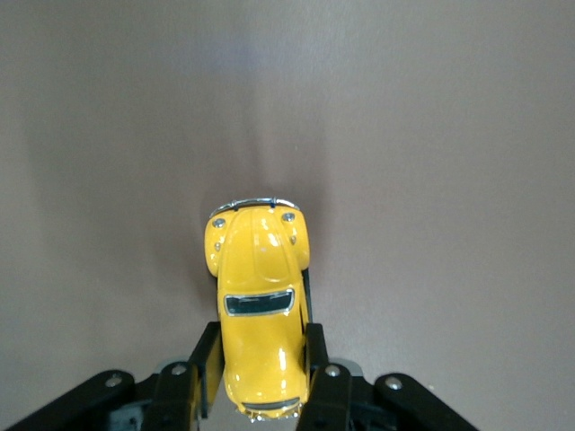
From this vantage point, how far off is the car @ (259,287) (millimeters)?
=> 136 mm.
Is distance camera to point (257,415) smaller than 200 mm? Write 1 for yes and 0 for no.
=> 1
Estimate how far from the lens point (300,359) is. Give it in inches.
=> 5.7 in.
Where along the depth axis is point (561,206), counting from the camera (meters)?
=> 0.172 m.
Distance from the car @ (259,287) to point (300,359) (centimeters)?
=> 3.6 cm.
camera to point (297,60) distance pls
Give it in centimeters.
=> 15.4 cm.
